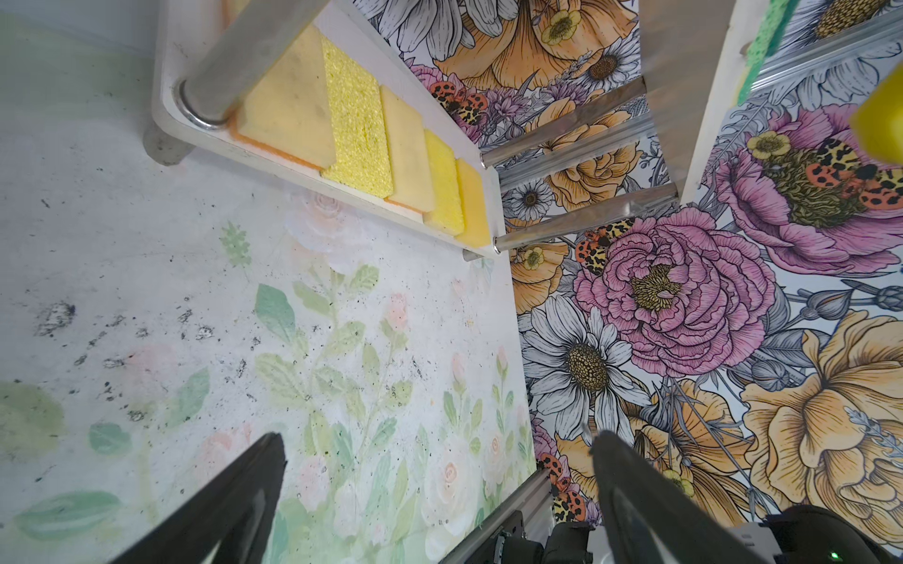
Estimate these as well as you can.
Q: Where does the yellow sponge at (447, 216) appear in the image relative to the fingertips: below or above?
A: above
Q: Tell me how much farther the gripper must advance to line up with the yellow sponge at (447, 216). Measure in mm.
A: 319 millimetres
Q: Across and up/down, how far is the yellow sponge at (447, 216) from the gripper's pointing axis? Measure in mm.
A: 6 millimetres to the right; 31 millimetres down
